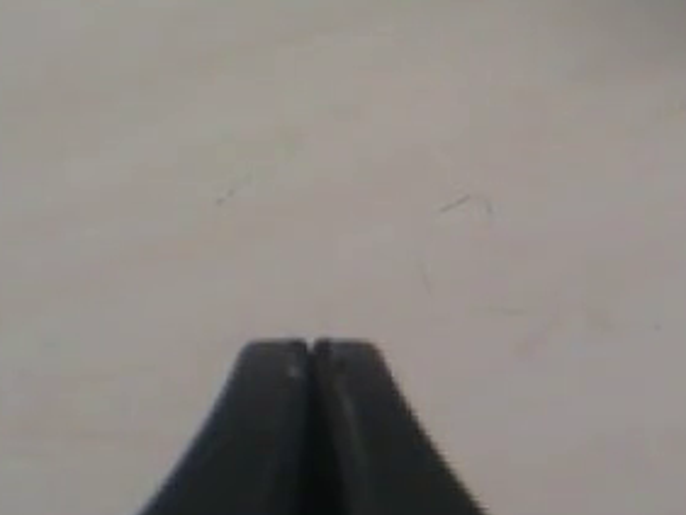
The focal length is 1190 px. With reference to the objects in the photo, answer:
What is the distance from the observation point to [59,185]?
1.275ft

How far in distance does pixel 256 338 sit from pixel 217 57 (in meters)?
0.129

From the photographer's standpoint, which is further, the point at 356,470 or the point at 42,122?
the point at 42,122

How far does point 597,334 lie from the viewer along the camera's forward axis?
308 millimetres

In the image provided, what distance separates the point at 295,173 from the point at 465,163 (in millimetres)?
53

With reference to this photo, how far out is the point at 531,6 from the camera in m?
0.398

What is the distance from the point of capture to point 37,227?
37.8 centimetres

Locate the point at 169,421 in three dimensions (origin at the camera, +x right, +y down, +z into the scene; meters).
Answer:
(-0.045, 0.042, 0.319)

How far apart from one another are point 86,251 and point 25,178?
0.153ft

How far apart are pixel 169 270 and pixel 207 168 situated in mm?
42

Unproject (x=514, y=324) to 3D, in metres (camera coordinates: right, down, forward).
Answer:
(0.044, 0.017, 0.315)

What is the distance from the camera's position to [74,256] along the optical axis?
366mm

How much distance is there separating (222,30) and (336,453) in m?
0.347

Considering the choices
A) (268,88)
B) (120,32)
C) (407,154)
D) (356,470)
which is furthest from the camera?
(120,32)

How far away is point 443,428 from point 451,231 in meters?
0.063

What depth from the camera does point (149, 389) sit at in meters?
0.326

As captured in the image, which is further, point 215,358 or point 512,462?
point 215,358

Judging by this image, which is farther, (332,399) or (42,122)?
(42,122)

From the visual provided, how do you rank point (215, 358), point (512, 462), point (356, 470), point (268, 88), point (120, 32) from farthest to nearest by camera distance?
1. point (120, 32)
2. point (268, 88)
3. point (215, 358)
4. point (512, 462)
5. point (356, 470)

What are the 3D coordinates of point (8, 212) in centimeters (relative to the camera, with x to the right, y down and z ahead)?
(-10.8, -1.4, 38.5)

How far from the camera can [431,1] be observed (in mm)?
411

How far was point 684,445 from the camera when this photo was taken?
28.4 cm

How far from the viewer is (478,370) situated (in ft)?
1.012
